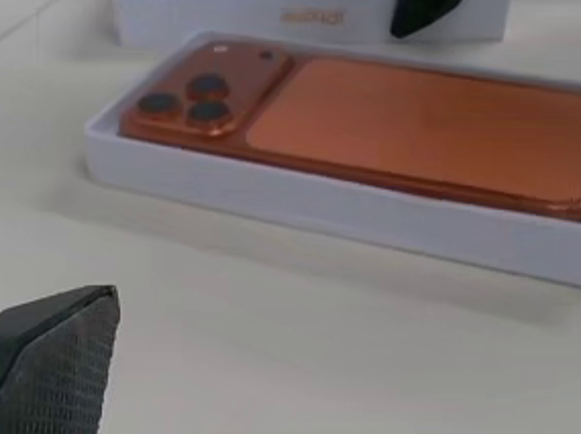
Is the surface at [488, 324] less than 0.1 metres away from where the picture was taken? no
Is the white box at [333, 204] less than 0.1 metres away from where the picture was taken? no
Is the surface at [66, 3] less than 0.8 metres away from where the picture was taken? yes
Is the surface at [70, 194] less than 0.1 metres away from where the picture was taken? no
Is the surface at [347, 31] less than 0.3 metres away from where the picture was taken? no
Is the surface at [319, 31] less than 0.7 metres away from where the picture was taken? yes
